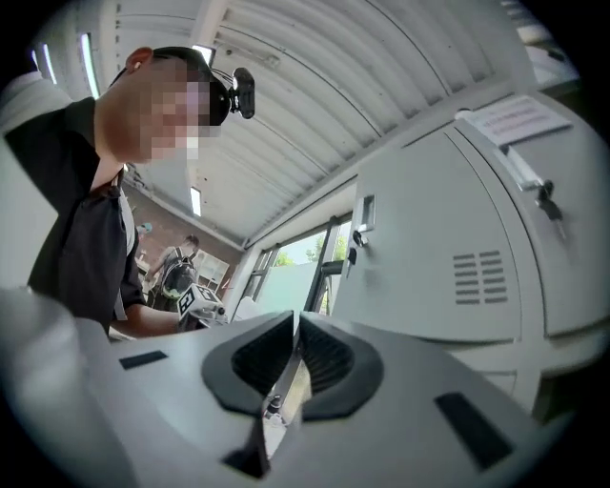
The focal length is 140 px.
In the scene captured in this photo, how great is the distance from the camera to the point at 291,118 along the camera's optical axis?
1.158 metres

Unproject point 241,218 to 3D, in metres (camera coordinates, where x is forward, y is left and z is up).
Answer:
(3.314, 1.394, 0.588)

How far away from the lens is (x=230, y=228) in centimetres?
405.5

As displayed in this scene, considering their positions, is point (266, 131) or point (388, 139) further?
point (266, 131)

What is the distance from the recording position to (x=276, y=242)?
3.168 metres

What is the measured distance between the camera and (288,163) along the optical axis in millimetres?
1661

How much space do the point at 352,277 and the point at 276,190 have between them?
2147 mm

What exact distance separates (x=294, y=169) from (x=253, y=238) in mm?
2639

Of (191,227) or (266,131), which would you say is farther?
(191,227)

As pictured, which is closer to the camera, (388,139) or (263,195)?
(388,139)

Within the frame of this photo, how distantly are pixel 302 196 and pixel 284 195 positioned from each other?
0.348m

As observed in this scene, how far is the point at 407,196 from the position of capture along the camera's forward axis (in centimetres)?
22.1

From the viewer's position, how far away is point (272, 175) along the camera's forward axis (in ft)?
6.253

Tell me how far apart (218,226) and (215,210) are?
0.842 metres

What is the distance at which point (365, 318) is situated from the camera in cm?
18.1

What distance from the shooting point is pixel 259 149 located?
1.557 metres

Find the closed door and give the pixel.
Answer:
[448, 237]

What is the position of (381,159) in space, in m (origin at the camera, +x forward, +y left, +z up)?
(0.332, -0.223, 0.228)
